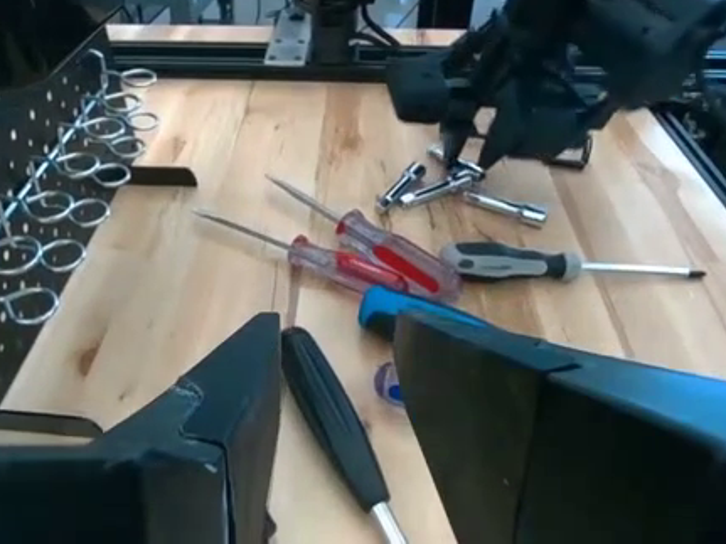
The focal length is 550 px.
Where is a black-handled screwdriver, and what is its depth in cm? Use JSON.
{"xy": [332, 418], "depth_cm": 31.1}
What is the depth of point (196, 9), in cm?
223.2
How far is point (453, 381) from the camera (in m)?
0.08
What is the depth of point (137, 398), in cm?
35.0
